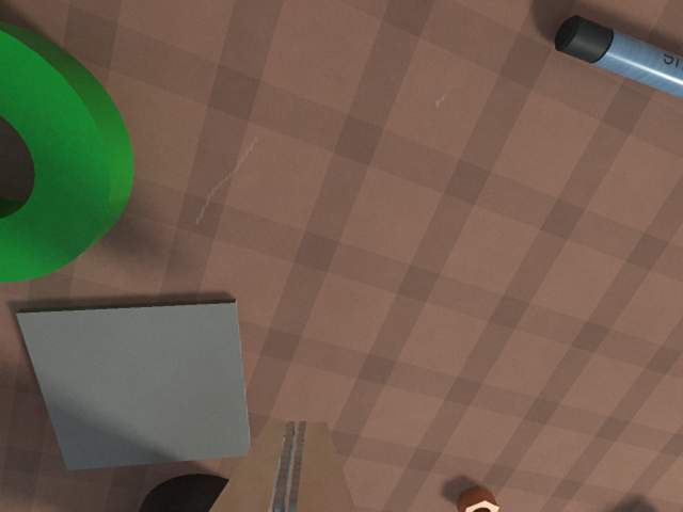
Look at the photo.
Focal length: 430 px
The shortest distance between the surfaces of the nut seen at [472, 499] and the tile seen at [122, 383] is 10.4 cm.
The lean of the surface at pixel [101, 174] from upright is 90°.
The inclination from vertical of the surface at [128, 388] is 90°.
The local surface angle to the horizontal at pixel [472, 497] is 90°.
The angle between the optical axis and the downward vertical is 23°.
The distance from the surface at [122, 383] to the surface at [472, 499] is 16.4 cm.
